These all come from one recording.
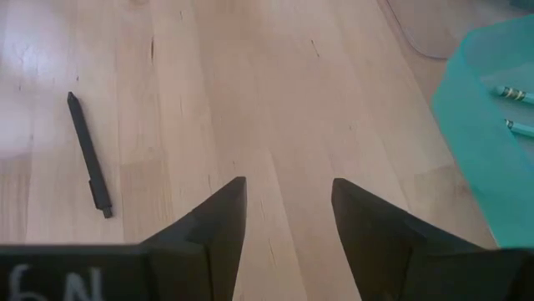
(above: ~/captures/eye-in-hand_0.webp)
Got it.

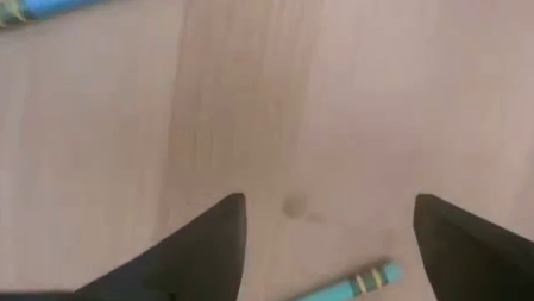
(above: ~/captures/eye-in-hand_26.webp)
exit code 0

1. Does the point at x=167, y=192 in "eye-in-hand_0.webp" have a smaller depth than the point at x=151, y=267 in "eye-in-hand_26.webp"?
No.
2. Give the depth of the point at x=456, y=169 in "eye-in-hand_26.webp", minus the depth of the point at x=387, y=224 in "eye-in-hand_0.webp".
80 millimetres.
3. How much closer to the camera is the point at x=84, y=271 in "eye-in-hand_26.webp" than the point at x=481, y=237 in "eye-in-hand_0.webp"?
53 millimetres.
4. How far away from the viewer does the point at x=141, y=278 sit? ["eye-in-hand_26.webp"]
About 63 millimetres.
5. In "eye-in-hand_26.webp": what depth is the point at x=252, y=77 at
About 135 millimetres.
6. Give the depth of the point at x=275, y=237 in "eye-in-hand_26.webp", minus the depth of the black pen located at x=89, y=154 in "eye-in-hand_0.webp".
-111 millimetres.
